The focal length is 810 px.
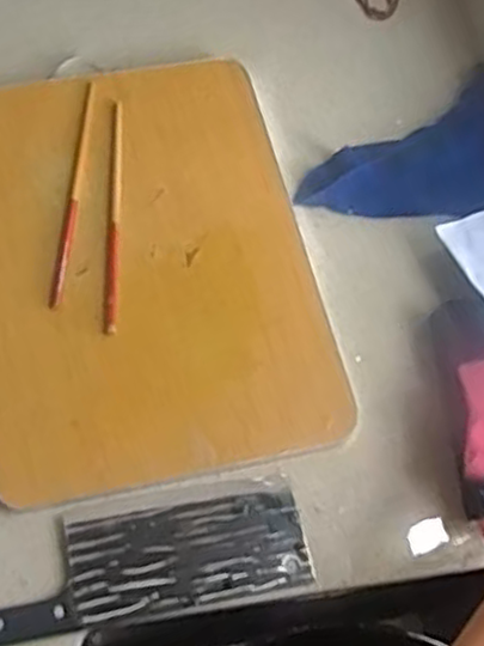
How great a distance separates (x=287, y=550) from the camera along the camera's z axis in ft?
2.05

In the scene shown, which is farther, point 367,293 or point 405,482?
point 367,293

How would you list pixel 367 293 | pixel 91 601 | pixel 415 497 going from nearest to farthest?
pixel 91 601, pixel 415 497, pixel 367 293

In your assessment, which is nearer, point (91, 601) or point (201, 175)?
point (91, 601)

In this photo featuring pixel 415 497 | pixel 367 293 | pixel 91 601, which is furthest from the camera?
pixel 367 293

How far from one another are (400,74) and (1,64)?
40.1 cm

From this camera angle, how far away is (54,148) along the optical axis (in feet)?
2.39

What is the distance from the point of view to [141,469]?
0.63 m

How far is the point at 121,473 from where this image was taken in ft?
2.04

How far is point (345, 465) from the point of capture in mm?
668

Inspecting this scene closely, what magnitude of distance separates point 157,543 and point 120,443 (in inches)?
3.25

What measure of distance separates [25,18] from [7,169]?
200mm

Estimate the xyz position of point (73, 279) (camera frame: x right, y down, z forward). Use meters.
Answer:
(-0.143, -0.037, 0.682)

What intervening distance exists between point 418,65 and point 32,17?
400 millimetres

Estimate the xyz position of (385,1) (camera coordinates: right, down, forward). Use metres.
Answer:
(0.151, -0.342, 0.891)

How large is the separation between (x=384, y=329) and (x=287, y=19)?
0.35 metres

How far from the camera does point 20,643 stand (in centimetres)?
56.6

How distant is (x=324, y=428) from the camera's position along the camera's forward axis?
0.67 metres

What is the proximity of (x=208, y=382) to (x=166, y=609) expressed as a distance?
0.18 m

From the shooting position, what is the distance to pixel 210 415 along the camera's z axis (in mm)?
656

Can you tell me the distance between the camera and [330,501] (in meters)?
0.65

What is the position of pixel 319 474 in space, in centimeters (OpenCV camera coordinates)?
(6.2, 12.2, 66.0)
